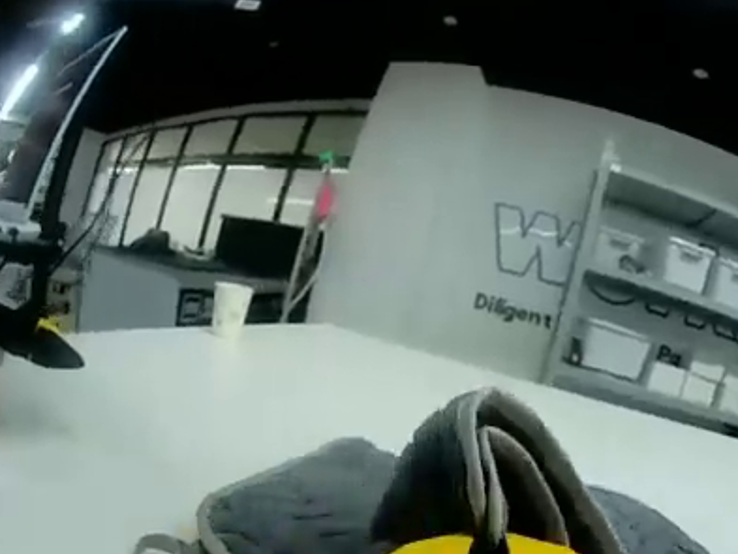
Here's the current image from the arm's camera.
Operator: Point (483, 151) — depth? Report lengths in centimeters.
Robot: Roughly 266.4 centimeters from the viewpoint.
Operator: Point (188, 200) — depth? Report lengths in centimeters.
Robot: Roughly 441.1 centimeters from the viewpoint.
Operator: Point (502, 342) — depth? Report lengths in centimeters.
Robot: Roughly 251.0 centimeters from the viewpoint.
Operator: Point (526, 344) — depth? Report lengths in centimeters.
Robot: Roughly 244.2 centimeters from the viewpoint.
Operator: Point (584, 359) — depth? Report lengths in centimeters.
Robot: Roughly 194.3 centimeters from the viewpoint.
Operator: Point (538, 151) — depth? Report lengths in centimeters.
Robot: Roughly 253.6 centimeters from the viewpoint.
